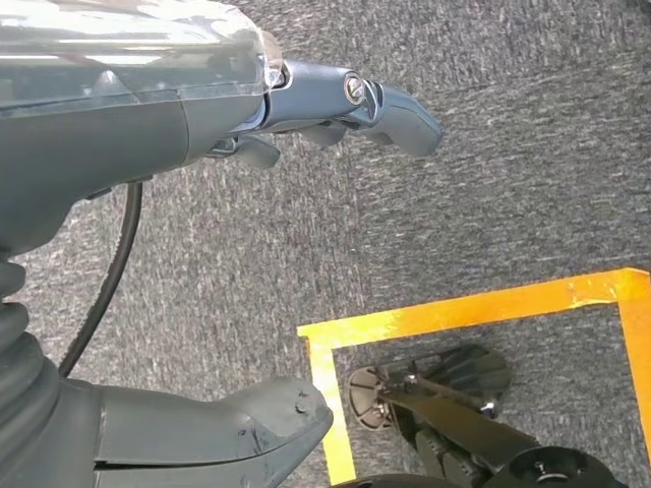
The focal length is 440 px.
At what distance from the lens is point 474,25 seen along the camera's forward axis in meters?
0.60

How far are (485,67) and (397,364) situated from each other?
1.375 ft

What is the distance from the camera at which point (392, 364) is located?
0.60 m

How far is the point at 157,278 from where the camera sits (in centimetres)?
70.0

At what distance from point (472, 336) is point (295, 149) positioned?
36.3 centimetres

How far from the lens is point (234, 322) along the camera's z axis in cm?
66.9

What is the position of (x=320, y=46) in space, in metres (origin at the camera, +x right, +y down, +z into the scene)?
(-0.007, -0.289, 0.644)

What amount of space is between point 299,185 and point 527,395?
42.4 centimetres

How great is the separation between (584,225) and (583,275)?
2.53 inches

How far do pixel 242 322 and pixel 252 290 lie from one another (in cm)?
5.2

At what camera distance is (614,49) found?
557mm

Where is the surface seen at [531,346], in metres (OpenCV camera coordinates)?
(0.270, 0.134, 0.574)

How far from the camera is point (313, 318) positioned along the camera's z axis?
2.104 ft

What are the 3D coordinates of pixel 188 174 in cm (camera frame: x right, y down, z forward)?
(-21.5, -10.9, 69.2)

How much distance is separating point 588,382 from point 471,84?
0.42m

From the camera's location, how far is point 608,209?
557mm

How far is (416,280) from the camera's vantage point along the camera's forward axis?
24.02 inches

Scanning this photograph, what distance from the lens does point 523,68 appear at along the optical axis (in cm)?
58.1
